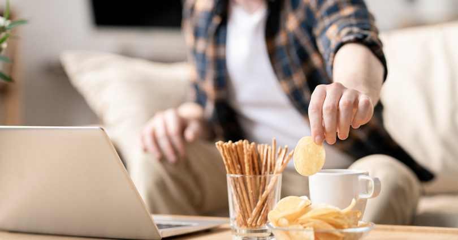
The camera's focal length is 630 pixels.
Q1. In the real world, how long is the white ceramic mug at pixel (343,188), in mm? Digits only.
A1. 100

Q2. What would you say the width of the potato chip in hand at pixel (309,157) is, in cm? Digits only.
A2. 5

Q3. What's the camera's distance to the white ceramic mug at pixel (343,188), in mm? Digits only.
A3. 885

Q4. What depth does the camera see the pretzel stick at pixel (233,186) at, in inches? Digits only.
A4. 36

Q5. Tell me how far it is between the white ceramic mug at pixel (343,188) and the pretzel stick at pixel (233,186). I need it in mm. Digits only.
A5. 157

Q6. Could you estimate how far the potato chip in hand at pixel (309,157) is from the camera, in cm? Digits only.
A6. 84

